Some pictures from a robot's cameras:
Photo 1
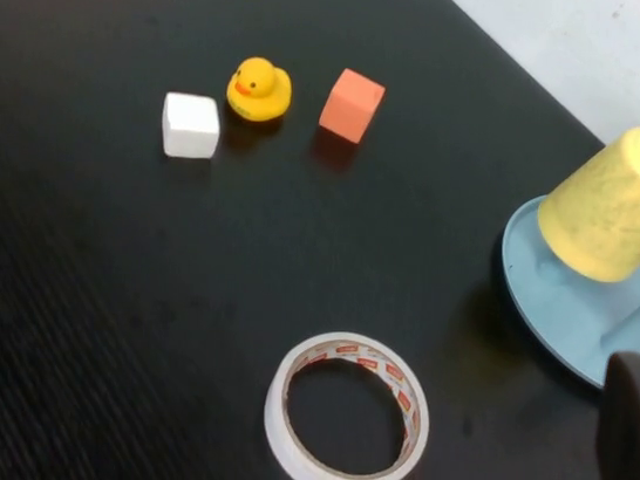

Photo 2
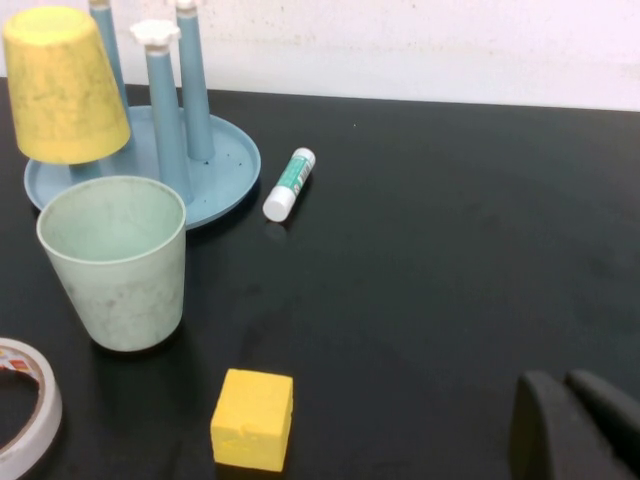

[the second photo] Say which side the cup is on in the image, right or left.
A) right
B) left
B

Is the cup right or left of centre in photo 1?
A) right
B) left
A

